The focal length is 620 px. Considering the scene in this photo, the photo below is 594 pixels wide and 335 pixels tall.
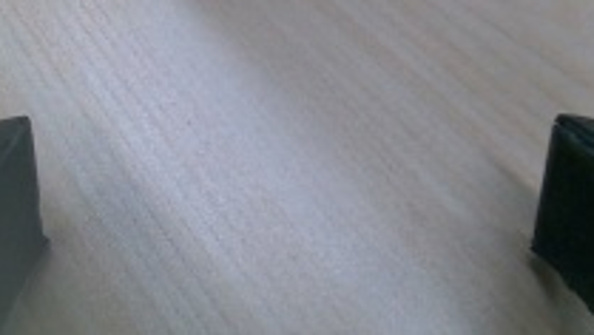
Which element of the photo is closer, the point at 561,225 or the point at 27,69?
the point at 561,225

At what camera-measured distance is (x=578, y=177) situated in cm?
8.5

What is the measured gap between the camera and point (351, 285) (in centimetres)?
10.3

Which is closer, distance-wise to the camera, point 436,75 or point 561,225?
point 561,225

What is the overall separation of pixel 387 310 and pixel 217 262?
1.10 inches

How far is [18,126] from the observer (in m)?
0.078

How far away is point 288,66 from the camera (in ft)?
0.387

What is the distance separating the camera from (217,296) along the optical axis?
9.9cm

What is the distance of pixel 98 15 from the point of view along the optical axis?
0.390 ft

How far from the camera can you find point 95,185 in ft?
0.345

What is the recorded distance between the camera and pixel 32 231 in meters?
0.093

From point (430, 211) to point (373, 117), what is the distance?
0.77 inches

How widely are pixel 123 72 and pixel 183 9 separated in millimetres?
18

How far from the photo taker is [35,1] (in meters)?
0.119

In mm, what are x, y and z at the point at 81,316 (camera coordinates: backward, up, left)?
(-97, -24, 34)

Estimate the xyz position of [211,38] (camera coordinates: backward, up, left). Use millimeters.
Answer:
(-119, 25, 17)

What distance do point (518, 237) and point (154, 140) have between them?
6.4 centimetres

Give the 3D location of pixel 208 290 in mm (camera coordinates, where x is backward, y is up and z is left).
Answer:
(-100, -20, 14)

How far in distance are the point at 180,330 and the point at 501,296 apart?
0.168 ft

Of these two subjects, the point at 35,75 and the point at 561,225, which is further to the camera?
the point at 35,75
